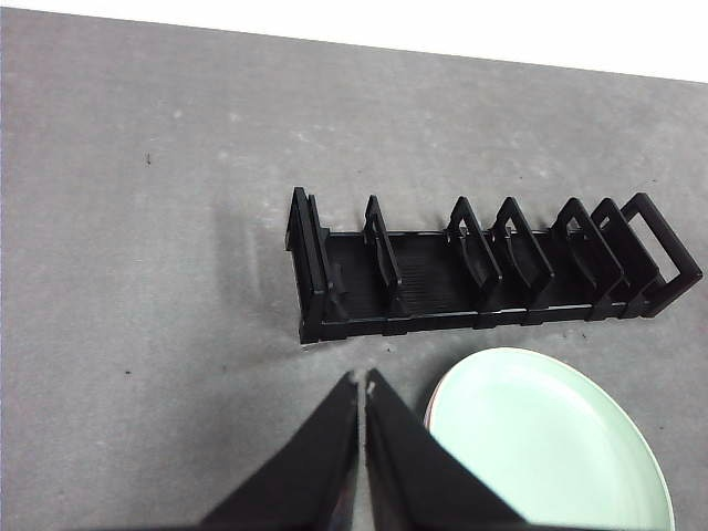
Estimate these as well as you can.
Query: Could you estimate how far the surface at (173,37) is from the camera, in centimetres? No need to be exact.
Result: 68 centimetres
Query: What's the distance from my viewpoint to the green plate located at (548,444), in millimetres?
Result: 430 millimetres
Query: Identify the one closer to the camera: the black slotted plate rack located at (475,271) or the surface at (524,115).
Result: The black slotted plate rack located at (475,271)
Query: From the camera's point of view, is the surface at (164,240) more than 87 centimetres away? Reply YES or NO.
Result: NO
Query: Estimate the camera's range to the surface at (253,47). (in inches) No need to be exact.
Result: 28 inches
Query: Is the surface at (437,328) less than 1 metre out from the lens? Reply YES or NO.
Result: YES
